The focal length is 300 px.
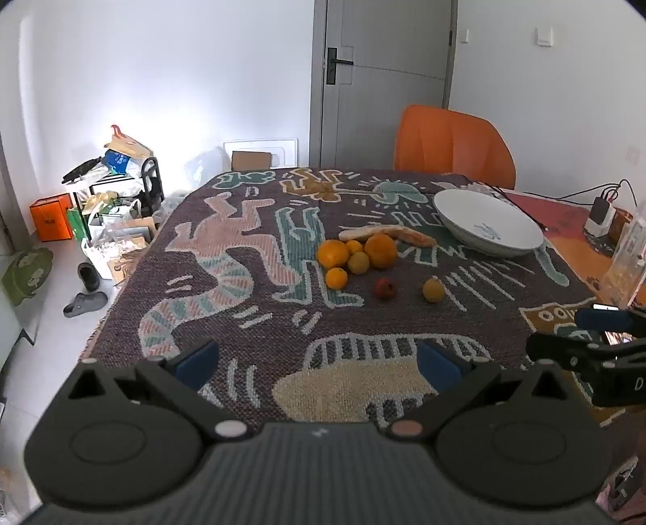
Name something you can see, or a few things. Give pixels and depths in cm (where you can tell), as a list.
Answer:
- empty white bowl [487, 223]: 48.5 cm
- yellow fruit [434, 289]: 31.8 cm
- orange chair [454, 147]: 90.5 cm
- charger [601, 210]
- small red fruit [384, 288]: 31.8 cm
- patterned cloth [242, 259]: 37.3 cm

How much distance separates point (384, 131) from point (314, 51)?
67.4cm

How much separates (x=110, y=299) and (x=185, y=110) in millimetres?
1199

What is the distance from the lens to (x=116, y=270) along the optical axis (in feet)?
3.770

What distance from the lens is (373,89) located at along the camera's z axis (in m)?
1.568

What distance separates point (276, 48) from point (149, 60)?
2.663 ft

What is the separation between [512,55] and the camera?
3.021 ft

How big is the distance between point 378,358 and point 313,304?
9.2 cm

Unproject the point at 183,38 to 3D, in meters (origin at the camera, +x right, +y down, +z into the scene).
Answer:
(-0.813, -1.378, 1.256)

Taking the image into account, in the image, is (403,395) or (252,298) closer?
(403,395)

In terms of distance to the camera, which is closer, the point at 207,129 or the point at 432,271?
the point at 432,271

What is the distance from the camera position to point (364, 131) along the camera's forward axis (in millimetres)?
1731

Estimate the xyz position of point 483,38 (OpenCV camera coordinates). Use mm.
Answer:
(901, -1268, 1087)

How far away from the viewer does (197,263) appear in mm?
363

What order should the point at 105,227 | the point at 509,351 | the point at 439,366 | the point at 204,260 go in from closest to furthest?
1. the point at 439,366
2. the point at 509,351
3. the point at 204,260
4. the point at 105,227

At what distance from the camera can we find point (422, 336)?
0.284m

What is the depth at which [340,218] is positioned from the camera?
0.469m

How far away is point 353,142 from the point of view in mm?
1769
